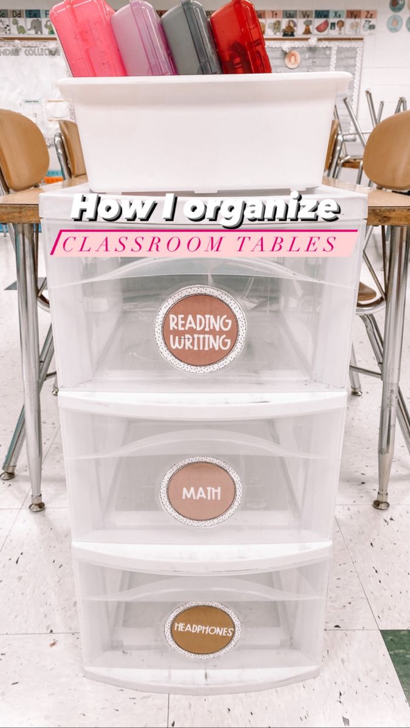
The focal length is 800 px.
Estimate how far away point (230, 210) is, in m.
0.881
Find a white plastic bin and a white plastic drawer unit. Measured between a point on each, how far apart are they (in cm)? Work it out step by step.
White plastic bin: pixel (205, 130), depth ~ 88.2 cm
White plastic drawer unit: pixel (200, 316), depth ~ 94.2 cm
Difference across the image ~ 20.2 cm
Depth difference = 94.2 - 88.2 = 6.0 cm
Total distance = sqrt(difference across the image**2 + depth difference**2) = sqrt(20.2**2 + 6.0**2) = 21.1 cm
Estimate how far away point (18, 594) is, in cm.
124.8
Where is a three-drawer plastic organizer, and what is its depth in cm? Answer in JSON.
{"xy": [200, 451], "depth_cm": 100.9}
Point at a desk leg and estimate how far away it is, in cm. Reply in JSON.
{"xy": [30, 355], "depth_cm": 136.9}
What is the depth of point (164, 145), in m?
0.886
